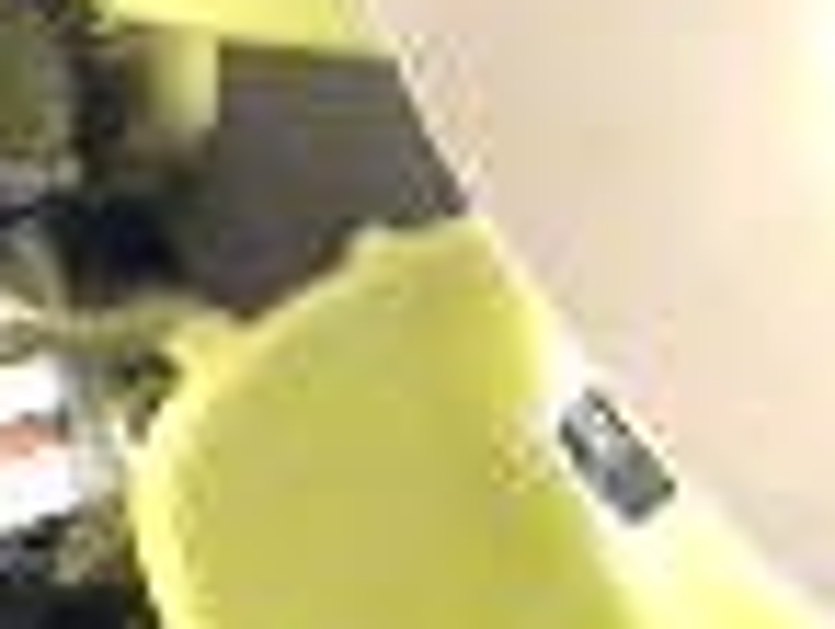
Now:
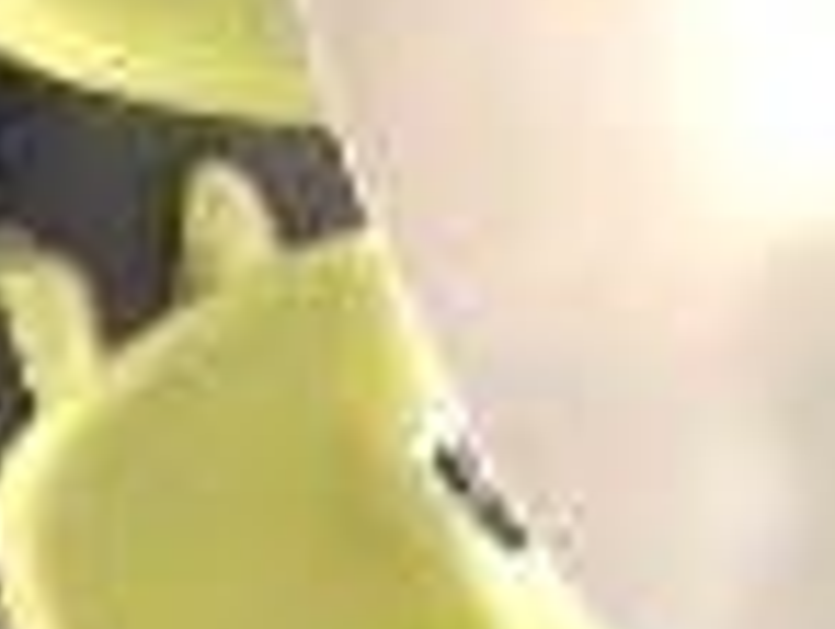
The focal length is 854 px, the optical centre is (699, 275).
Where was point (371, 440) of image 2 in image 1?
[500, 422]
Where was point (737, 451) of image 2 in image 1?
[641, 97]
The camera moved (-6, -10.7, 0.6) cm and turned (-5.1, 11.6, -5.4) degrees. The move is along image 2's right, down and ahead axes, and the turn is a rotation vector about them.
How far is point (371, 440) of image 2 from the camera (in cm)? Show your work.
In image 1: (500, 422)
Lens distortion: too large to triangulate
Depth ≈ 73.6 cm
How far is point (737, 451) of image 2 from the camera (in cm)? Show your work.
In image 1: (641, 97)
Lens distortion: small
With the camera's turn undone = (641, 97) rotated by (5.1, -11.6, 5.4) degrees = (481, -5)
Shift in y = -5 - 451 = -456 px
Pixels from centre = -5 - 275 = -280 px
Depth = (focal length * move down - pixels from centre * move ahead) / shift = (854 * (-10.7) - (-280) * 0.6) / (-456) = (-9137.8 - (-168)) / (-456) = -8969.8 / (-456) = 19.7 cm
